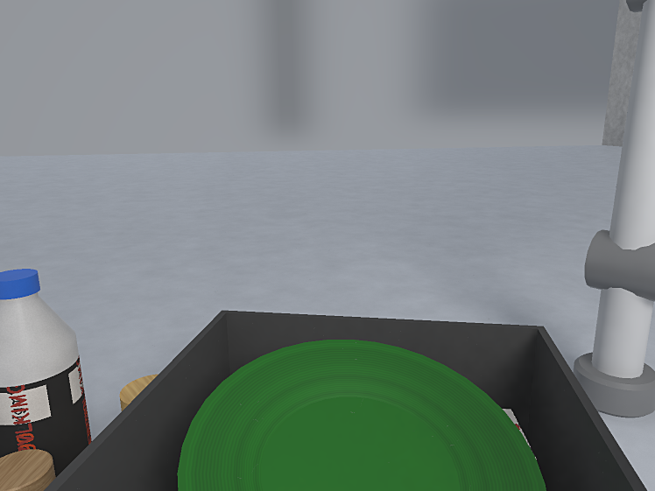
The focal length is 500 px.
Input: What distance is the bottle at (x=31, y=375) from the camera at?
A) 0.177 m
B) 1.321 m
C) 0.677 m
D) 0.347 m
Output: D)
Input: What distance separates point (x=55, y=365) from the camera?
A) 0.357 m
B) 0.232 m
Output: A)
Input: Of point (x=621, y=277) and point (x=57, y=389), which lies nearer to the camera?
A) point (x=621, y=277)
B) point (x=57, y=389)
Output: B)
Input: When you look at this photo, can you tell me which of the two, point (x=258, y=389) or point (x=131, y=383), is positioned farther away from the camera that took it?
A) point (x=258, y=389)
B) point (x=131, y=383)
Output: B)
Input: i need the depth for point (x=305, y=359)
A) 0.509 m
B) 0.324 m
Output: B)
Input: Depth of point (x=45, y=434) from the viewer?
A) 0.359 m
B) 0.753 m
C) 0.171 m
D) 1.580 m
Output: A)
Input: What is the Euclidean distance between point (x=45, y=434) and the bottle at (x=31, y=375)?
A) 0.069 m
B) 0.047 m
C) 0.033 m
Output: B)
